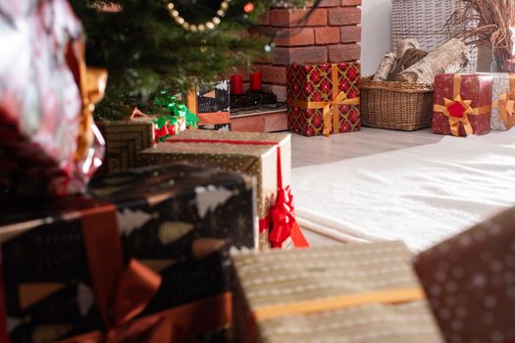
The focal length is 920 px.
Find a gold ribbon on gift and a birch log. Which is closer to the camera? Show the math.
Gold ribbon on gift: at (338, 303), depth ≈ 113.3 cm
Birch log: at (437, 63), depth ≈ 375.8 cm
Comparison: 113.3 < 375.8
Answer: gold ribbon on gift
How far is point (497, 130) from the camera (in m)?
3.546
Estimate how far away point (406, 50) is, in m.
3.950
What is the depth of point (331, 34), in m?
3.764
